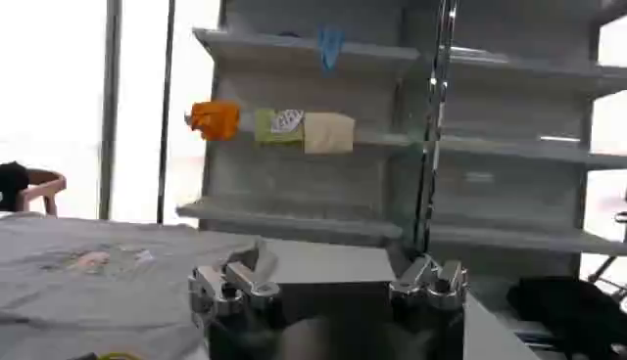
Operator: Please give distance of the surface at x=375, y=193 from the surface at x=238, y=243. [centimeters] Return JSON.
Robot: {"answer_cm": 106}
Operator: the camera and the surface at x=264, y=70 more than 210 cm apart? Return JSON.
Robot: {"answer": false}
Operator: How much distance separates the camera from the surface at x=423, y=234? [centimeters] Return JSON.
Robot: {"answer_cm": 117}
